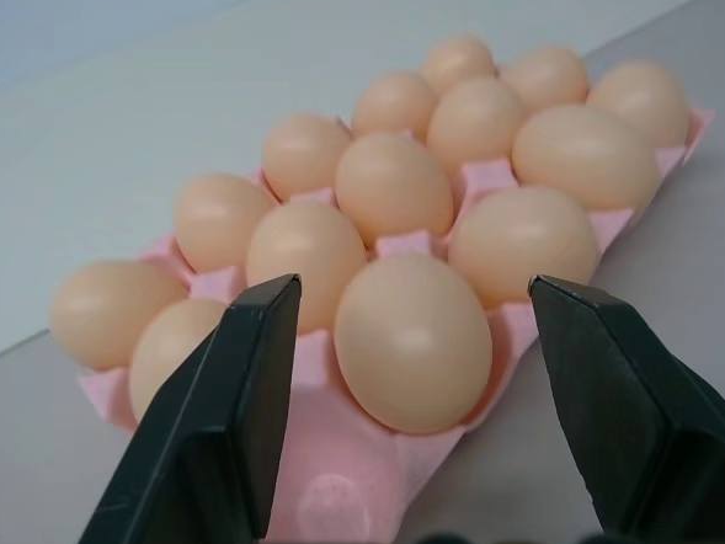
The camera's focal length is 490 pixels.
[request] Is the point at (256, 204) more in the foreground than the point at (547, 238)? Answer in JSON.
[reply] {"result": false}
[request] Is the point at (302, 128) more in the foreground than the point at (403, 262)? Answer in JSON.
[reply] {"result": false}
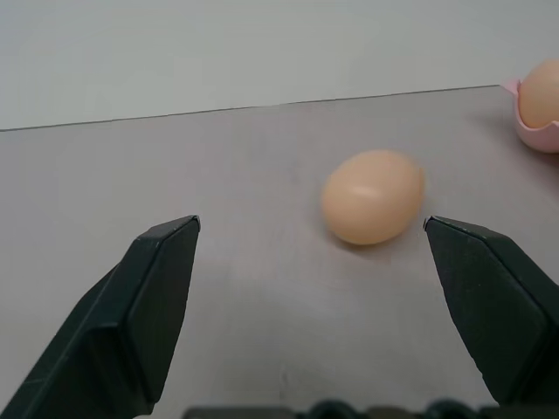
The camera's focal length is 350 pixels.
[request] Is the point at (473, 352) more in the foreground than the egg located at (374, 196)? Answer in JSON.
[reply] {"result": true}
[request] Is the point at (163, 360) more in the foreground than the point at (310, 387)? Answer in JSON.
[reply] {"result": true}
